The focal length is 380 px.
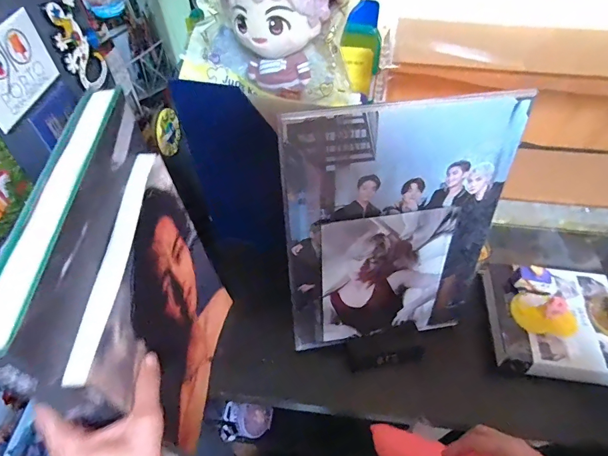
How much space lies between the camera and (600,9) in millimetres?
587

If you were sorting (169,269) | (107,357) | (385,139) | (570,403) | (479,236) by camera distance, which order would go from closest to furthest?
(107,357) → (385,139) → (169,269) → (479,236) → (570,403)

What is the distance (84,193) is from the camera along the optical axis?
0.282m

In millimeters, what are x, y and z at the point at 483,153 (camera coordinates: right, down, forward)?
(183, -77, 390)

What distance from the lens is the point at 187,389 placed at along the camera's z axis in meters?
0.456

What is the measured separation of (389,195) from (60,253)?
0.299 metres

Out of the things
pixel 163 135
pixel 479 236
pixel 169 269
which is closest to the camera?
pixel 169 269

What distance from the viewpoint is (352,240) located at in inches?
16.78

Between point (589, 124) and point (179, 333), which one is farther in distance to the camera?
point (589, 124)

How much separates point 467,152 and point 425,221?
8.6 cm

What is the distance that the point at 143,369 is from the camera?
1.077 ft

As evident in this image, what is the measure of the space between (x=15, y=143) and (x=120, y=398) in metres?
0.211

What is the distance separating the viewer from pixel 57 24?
324mm

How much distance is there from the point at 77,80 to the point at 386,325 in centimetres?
46.2

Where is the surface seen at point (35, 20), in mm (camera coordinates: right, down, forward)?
(-216, -167, 307)

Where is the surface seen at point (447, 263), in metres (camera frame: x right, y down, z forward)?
(0.182, 0.044, 0.485)

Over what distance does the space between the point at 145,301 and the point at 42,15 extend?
9.92 inches

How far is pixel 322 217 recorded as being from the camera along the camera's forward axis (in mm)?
409

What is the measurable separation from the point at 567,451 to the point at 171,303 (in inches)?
29.52

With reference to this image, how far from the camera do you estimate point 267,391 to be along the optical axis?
798 millimetres

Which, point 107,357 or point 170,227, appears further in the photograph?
point 170,227

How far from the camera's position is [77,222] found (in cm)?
26.9

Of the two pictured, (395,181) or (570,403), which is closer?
(395,181)
